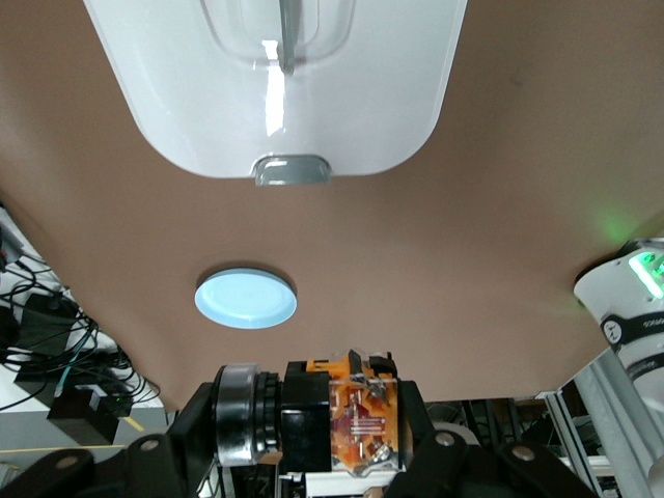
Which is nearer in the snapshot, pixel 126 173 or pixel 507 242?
pixel 126 173

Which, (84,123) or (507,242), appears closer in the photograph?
(84,123)

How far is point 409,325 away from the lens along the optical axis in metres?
0.88

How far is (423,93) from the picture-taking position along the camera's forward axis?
1.010ft

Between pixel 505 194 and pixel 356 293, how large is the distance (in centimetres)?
32.5

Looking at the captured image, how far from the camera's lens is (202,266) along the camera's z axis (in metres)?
0.69

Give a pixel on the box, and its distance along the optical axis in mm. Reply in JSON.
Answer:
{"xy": [275, 83], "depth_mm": 293}

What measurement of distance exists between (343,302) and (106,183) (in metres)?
0.46

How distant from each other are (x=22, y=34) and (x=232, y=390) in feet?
1.50

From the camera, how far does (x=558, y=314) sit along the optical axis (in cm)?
88.4

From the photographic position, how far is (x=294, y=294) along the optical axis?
0.74 m

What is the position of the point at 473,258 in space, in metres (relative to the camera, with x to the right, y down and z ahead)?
(0.247, 0.015, 0.710)

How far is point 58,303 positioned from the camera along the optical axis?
76.7 centimetres

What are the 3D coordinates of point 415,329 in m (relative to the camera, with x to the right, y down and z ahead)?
(0.182, 0.177, 0.901)

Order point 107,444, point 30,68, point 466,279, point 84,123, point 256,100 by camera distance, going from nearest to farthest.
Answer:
point 256,100, point 30,68, point 84,123, point 466,279, point 107,444

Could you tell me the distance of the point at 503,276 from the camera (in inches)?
29.85

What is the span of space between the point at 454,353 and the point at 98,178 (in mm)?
858

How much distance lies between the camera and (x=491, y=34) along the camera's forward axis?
41.7 centimetres
